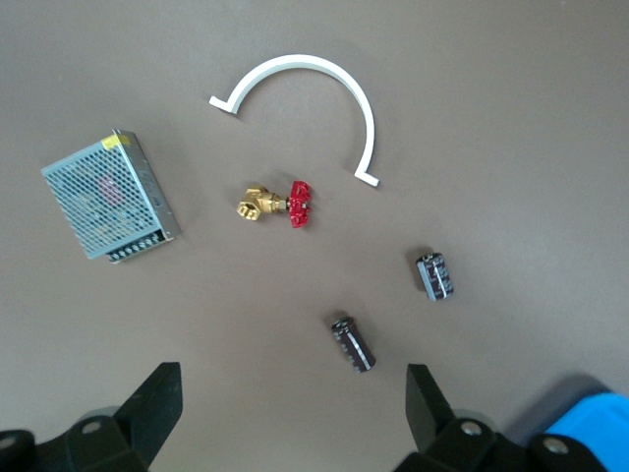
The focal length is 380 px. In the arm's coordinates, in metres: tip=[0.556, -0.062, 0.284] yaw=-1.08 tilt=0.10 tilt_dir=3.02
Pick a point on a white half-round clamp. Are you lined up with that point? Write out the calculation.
White half-round clamp: at (296, 61)
Spot straight below the gripper: (323, 250)
Offset right in the image ≈ -0.025 m
Offset up in the image ≈ 0.205 m
Image right, in the arm's axes = (cos(yaw), sin(yaw)) = (cos(-1.08), sin(-1.08)) = (0.471, -0.882)
Image up, in the arm's axes = (-sin(yaw), cos(yaw)) = (0.882, 0.471)
Move = offset right × image right + offset up × image up = -0.025 × (0.471, -0.882) + 0.205 × (0.882, 0.471) = (0.169, 0.119) m
Target = tip + move = (0.556, -0.062) + (0.169, 0.119) = (0.725, 0.057) m
Distance to move = √(0.169² + 0.119²) = 0.207 m
Lined up (within 0.02 m)? 0.207 ≥ 0.02, so no
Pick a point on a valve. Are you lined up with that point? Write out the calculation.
Valve: at (258, 201)
Spot straight below the gripper: (323, 250)
Offset right in the image ≈ -0.067 m
Offset up in the image ≈ 0.061 m
Image right, in the arm's axes = (cos(yaw), sin(yaw)) = (cos(-1.08), sin(-1.08)) = (0.471, -0.882)
Image up, in the arm's axes = (-sin(yaw), cos(yaw)) = (0.882, 0.471)
Move = offset right × image right + offset up × image up = -0.067 × (0.471, -0.882) + 0.061 × (0.882, 0.471) = (0.022, 0.088) m
Target = tip + move = (0.556, -0.062) + (0.022, 0.088) = (0.578, 0.026) m
Distance to move = √(0.022² + 0.088²) = 0.091 m
Lined up (within 0.02 m)? 0.091 ≥ 0.02, so no
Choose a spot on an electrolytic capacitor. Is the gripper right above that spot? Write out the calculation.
Electrolytic capacitor: at (346, 333)
Spot straight below the gripper: (323, 250)
Offset right in the image ≈ 0.026 m
Offset up in the image ≈ -0.093 m
Image right, in the arm's axes = (cos(yaw), sin(yaw)) = (cos(-1.08), sin(-1.08)) = (0.471, -0.882)
Image up, in the arm's axes = (-sin(yaw), cos(yaw)) = (0.882, 0.471)
Move = offset right × image right + offset up × image up = 0.026 × (0.471, -0.882) + (-0.093) × (0.882, 0.471) = (-0.070, -0.067) m
Target = tip + move = (0.556, -0.062) + (-0.070, -0.067) = (0.486, -0.129) m
Distance to move = √((-0.070)² + (-0.067)²) = 0.097 m
Lined up (within 0.02 m)? 0.097 ≥ 0.02, so no
